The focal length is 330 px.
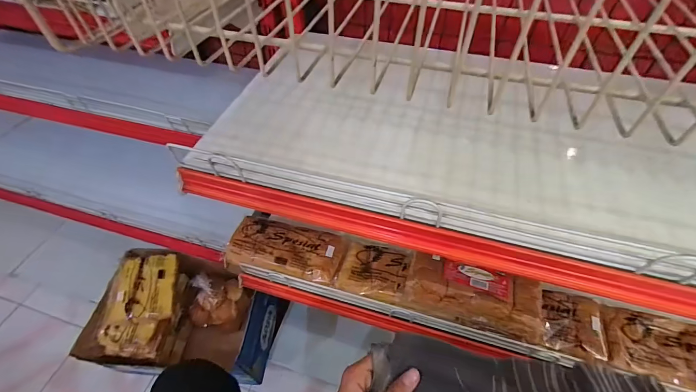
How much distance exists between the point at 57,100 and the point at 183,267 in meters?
0.47

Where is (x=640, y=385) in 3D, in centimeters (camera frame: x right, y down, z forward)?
(29.5, 19.1, 33.6)

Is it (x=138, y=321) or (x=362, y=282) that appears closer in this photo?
(x=362, y=282)

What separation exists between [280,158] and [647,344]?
63.7 centimetres

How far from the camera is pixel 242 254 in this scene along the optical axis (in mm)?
640

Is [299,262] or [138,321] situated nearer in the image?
[299,262]

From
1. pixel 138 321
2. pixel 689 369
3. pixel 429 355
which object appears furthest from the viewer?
pixel 138 321

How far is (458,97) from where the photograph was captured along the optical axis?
533 millimetres

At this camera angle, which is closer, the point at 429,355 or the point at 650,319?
the point at 429,355

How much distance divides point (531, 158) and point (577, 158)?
0.215 feet

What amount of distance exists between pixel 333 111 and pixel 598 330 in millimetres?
555

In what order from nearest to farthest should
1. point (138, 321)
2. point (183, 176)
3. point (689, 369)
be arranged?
point (183, 176) < point (689, 369) < point (138, 321)

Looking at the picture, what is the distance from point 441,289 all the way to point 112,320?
766 millimetres

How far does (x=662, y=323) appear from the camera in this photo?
54.8 centimetres

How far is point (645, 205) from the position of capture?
386 mm

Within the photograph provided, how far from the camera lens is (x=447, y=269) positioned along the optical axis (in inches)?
21.54

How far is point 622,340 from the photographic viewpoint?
21.00 inches

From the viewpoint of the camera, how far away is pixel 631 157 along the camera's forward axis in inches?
17.22

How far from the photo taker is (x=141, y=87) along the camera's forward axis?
0.73 m

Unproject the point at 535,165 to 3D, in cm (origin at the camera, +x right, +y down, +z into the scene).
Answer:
(24.3, -4.0, 43.0)

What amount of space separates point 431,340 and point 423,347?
12mm

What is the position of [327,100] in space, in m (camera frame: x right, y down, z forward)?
(-0.032, -0.151, 0.526)

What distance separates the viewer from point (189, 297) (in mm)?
949
